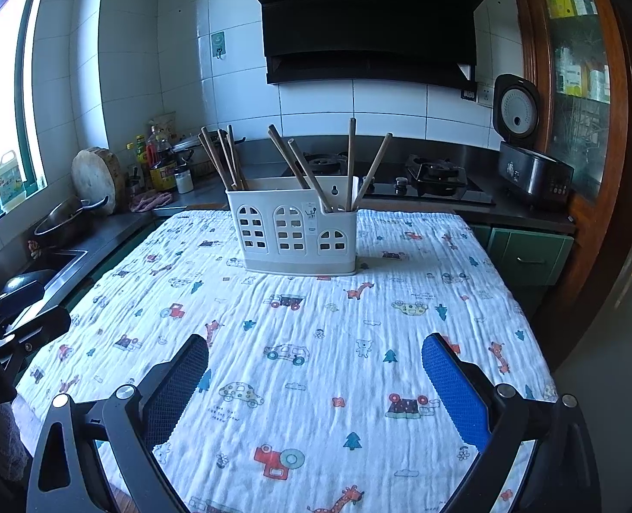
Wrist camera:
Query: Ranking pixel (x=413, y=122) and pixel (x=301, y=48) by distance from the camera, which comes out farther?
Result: Pixel (x=413, y=122).
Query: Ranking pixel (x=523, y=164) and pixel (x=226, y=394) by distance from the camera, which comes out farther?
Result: Pixel (x=523, y=164).
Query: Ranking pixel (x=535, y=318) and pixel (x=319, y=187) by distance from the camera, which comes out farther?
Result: Pixel (x=535, y=318).
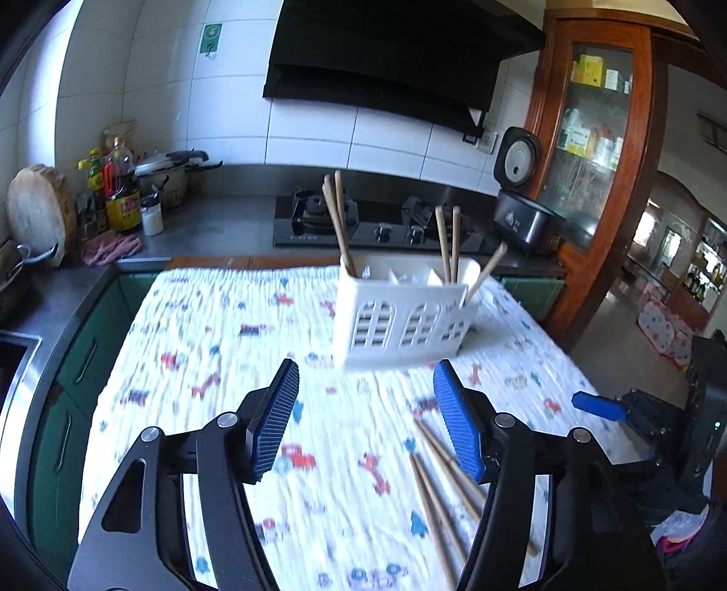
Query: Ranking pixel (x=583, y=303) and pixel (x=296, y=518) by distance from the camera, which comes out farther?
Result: Pixel (x=583, y=303).
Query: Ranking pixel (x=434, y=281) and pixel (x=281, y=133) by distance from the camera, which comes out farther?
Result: Pixel (x=281, y=133).
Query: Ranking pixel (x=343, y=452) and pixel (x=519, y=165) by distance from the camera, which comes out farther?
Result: Pixel (x=519, y=165).
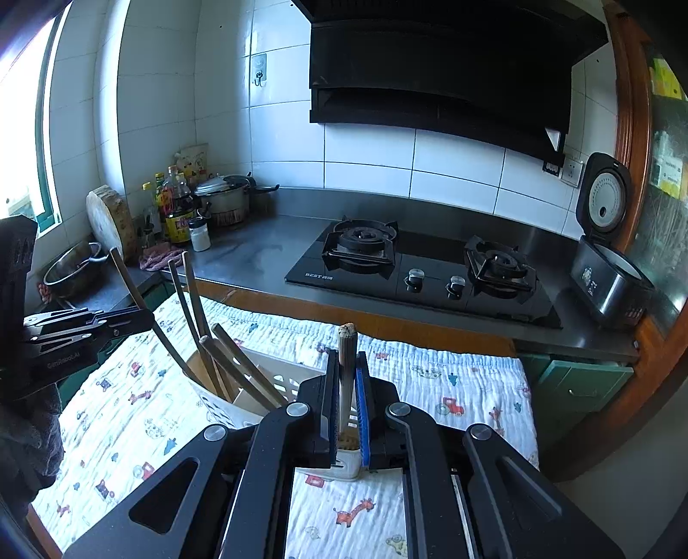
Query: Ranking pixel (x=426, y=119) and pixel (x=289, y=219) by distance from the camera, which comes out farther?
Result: Pixel (x=289, y=219).
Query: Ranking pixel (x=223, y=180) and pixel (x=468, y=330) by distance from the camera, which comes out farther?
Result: Pixel (x=223, y=180).
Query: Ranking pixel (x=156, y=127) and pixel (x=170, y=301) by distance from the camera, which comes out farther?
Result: Pixel (x=156, y=127).
